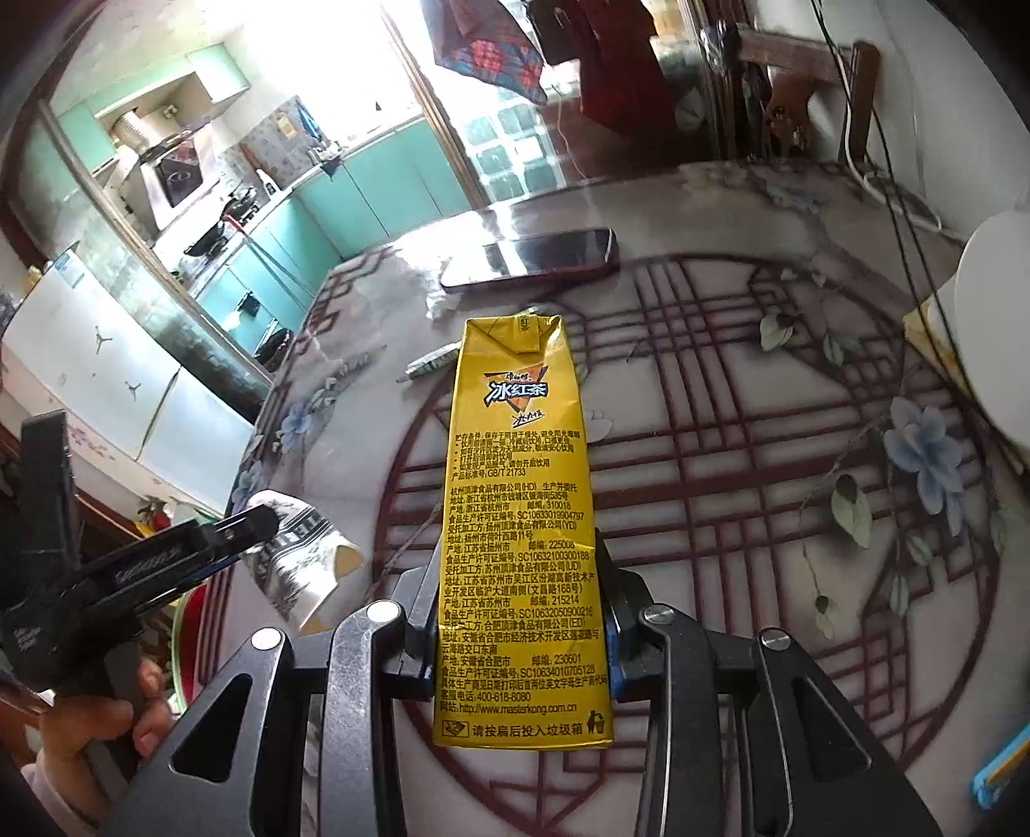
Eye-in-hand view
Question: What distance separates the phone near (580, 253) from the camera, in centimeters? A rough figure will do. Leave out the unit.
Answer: 33

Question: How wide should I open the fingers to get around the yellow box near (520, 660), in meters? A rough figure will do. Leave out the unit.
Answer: 0.04

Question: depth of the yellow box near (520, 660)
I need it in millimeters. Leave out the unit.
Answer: 74

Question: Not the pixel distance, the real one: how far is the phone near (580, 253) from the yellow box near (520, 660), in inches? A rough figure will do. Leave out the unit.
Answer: 13

